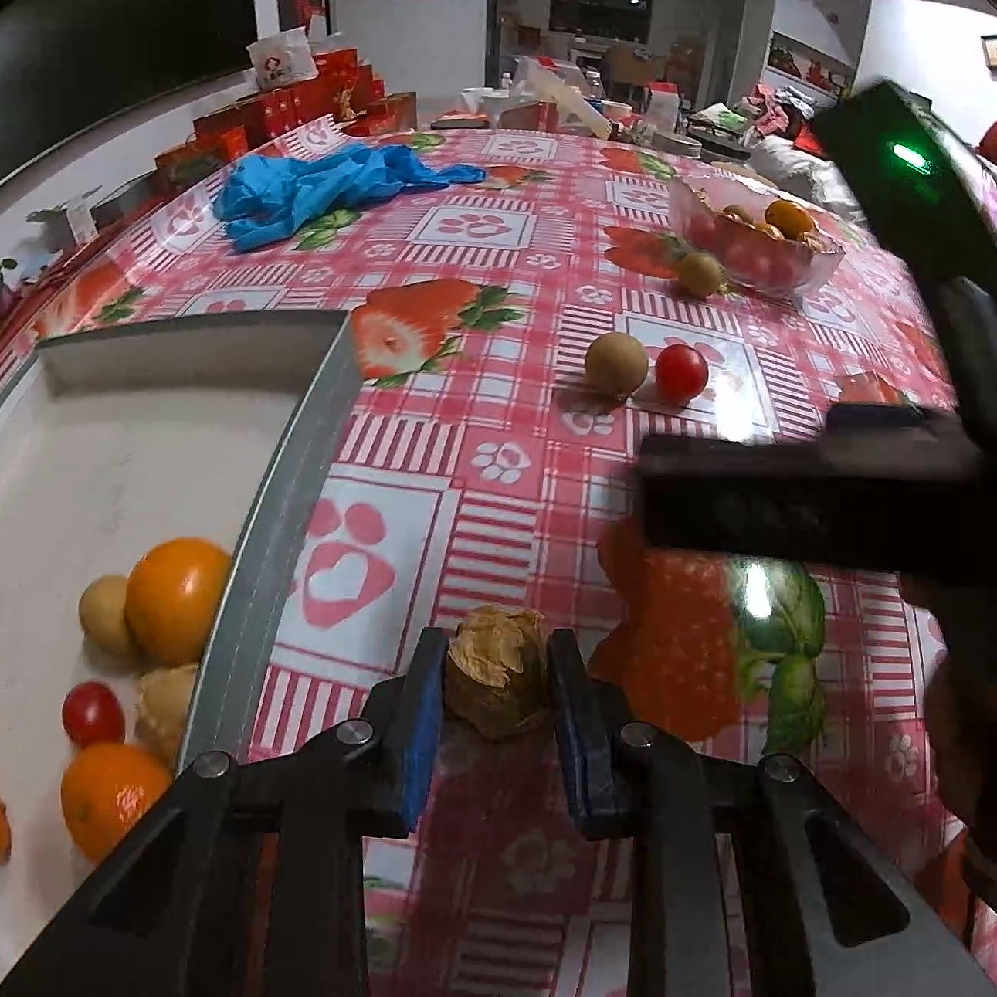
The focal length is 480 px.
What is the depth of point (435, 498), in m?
0.155
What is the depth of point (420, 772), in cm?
7.7
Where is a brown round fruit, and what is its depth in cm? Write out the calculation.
Location: (615, 364)
Edges: (586, 354), (646, 374)
Size in pixels = √((646 - 586)² + (374 - 354)²) = 63 px
Physical size ≈ 2.4 cm
Distance = focal length · physical size / size in pixels = 480 · 2.4 / 63 = 18.3 cm
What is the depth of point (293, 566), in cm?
13.8
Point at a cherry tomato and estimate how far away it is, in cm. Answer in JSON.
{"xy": [679, 367], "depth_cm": 17.2}
